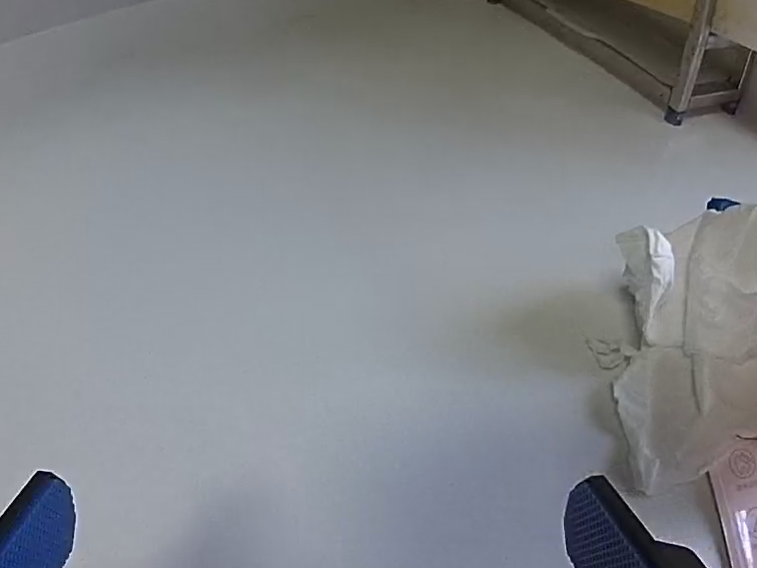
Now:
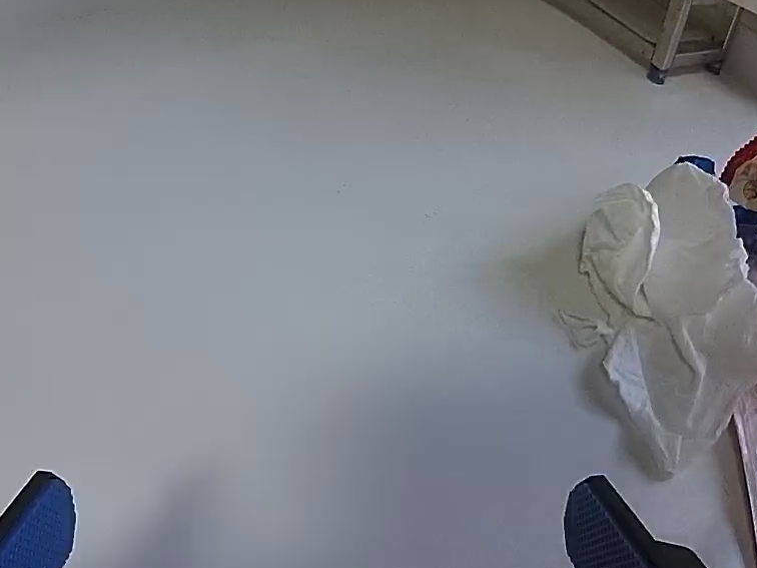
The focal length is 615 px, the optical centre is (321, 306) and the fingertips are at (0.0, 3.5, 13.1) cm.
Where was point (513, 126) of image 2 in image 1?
[534, 171]
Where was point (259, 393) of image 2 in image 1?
[283, 419]
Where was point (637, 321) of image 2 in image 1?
[648, 347]
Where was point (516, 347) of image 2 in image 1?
[532, 375]
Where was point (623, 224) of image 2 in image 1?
[637, 262]
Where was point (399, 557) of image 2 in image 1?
out of view
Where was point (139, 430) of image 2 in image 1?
[163, 452]
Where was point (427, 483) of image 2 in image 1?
[439, 500]
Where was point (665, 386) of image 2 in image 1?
[668, 407]
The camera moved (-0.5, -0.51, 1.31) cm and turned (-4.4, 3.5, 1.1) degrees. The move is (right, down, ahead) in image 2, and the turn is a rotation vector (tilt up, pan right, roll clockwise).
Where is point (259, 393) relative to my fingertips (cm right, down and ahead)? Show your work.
Same point in image 1: (283, 419)
Lens distortion: small
With the camera's turn undone = (283, 419) rotated by (4.4, -3.5, -1.1) degrees = (247, 372)
Parallax in y = 372 − 393 = -21 px
Pixels from centre = 372 − 306 = 66 px
Depth = (focal length × move down − pixels from centre × move ahead) / parallax = (615 × (-0.51) − 66 × 1.31) / (-21) = (-313.65 − 86.46) / (-21) = -400.11 / (-21) = 19.1 cm
Right of the camera = (x − centre x) × depth / focal length = (259 − 321) × 19.1 / 615 = -1.9 cm
Down from the camera = (y − centre y) × depth / focal length = (393 − 306) × 19.1 / 615 = 2.7 cm
Offset = (right, down, depth) − fingertips = (-1.9, 2.7, 19.1) − (0.0, 3.5, 13.1) = (-1.9, -0.8, 6.0) cm
Between the fingers? no
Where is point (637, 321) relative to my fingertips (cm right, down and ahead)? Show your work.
Same point in image 1: (648, 347)
Lens distortion: noticeable, but triangulation still works here
With the camera's turn undone = (648, 347) rotated by (4.4, -3.5, -1.1) degrees = (601, 293)
Parallax in x = 601 − 637 = -36 px
Pixels from centre = 601 − 321 = 280 px
Depth = (focal length × move right − pixels from centre × move ahead) / parallax = (615 × (-0.5) − 280 × 1.31) / (-36) = (-307.5 − 366.8) / (-36) = -674.3 / (-36) = 18.7 cm
Right of the camera ≈ 10.6 cm
Down from the camera ≈ 0.5 cm
Offset = (right, down, depth) − fingertips = (10.6, 0.5, 18.7) − (0.0, 3.5, 13.1) = (10.6, -3.0, 5.6) cm
Between the fingers? no
